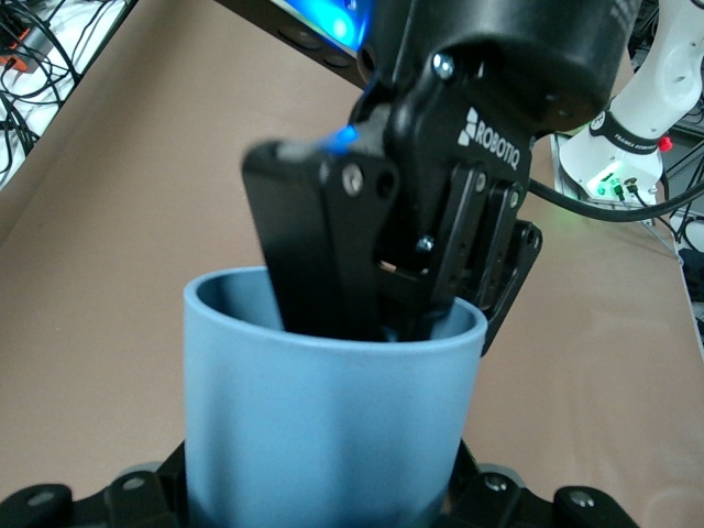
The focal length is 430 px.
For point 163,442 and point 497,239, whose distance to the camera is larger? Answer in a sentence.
It's point 163,442.
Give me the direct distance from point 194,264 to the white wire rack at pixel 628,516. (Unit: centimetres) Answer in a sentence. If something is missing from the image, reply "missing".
missing
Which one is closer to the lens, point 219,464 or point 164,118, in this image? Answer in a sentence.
Point 219,464 is closest.
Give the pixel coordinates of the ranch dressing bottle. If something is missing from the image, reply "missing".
missing
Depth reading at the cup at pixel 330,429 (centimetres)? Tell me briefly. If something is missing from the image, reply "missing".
Looks like 8.3 centimetres.
